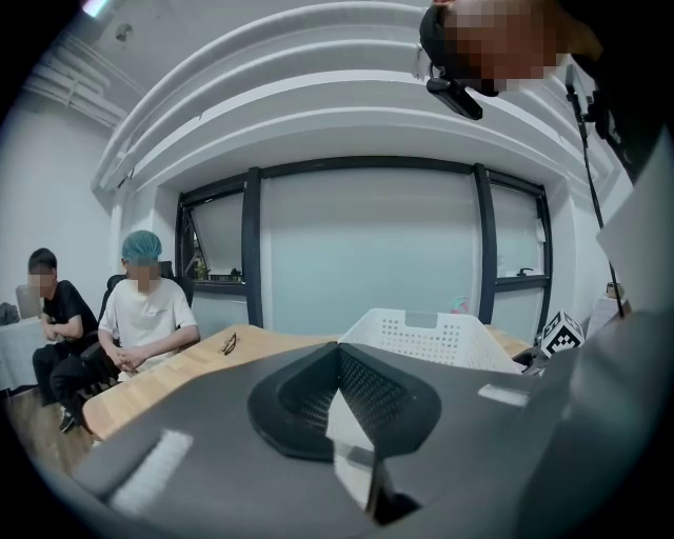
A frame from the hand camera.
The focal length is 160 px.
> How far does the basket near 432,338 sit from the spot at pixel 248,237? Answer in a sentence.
The distance is about 1181 mm.
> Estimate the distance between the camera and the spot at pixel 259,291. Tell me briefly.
Looks like 1118 mm.
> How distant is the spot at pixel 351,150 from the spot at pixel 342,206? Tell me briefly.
About 383 mm.
